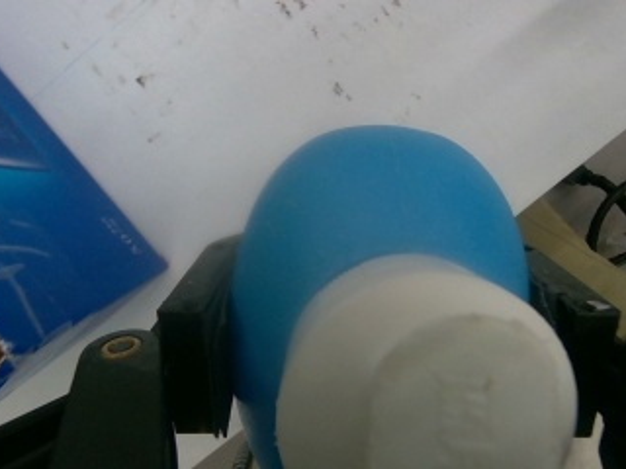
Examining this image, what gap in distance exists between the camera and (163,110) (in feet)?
1.037

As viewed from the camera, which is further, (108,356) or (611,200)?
(611,200)

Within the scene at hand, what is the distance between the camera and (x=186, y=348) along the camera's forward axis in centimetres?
7.4

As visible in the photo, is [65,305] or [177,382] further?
[65,305]

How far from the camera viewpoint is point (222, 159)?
12.66 inches

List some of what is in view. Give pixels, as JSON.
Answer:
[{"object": "bottle", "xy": [370, 225]}]

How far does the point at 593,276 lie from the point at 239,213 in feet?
1.299

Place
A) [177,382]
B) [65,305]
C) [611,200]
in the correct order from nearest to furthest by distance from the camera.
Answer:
[177,382] < [65,305] < [611,200]

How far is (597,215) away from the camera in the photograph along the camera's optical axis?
0.865 meters

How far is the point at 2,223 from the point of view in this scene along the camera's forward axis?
204 mm

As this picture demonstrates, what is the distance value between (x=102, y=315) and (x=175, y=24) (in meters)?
0.209

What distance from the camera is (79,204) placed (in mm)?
277

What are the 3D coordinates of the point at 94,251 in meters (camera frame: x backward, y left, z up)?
(-0.259, 0.131, -0.010)

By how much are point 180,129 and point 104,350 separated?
27.3 centimetres

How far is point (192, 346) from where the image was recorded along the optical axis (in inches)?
2.92

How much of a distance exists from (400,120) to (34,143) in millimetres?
252

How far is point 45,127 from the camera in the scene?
308mm

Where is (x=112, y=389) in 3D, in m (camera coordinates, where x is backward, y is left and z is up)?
(-0.063, 0.029, -0.023)
